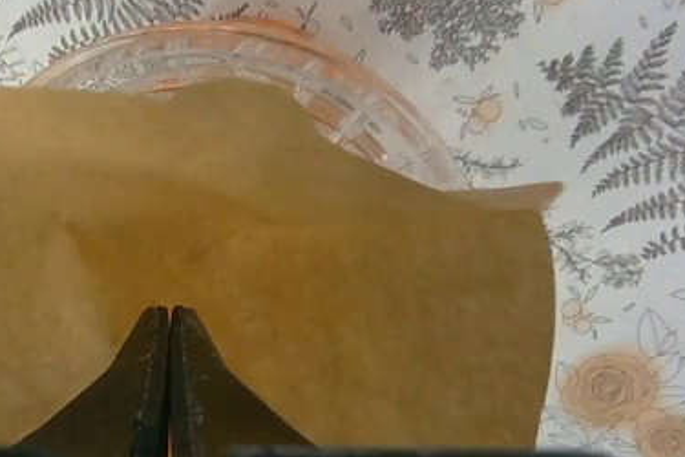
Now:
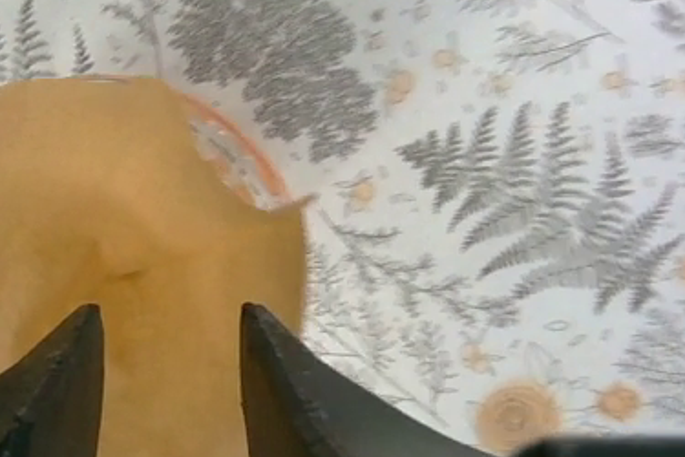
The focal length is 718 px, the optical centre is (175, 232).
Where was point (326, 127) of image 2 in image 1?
[456, 26]
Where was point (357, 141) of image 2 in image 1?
[491, 48]
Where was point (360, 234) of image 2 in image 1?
[473, 162]
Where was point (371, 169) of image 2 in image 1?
[503, 84]
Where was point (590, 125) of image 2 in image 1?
out of view
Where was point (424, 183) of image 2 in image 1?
[565, 110]
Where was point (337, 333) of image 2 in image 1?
hidden
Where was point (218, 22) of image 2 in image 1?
out of view
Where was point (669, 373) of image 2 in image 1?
out of view
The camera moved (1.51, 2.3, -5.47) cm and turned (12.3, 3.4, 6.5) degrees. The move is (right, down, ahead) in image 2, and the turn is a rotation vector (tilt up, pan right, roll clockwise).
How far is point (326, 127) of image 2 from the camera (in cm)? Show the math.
Same point in image 1: (456, 26)
Lens distortion: small
Corrected for the turn = (456, 26) rotated by (-12.3, -3.4, -6.5) degrees = (383, 162)
Parallax in x = 383 - 326 = 57 px
Pixels from centre = 383 - 175 = 208 px
Depth = (focal length · move right - pixels from centre · move ahead) / parallax = (718 · 1.51 - 208 · (-5.47)) / 57 = (1084.18 - (-1137.76)) / 57 = 2221.94 / 57 = 39.0 cm
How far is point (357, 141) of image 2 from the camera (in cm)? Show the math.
Same point in image 1: (491, 48)
Lens distortion: small
Corrected for the turn = (491, 48) rotated by (-12.3, -3.4, -6.5) degrees = (419, 178)
Parallax in x = 419 - 357 = 62 px
Pixels from centre = 419 - 175 = 244 px
Depth = (focal length · move right - pixels from centre · move ahead) / parallax = (718 · 1.51 - 244 · (-5.47)) / 62 = (1084.18 - (-1334.68)) / 62 = 2418.86 / 62 = 39.0 cm
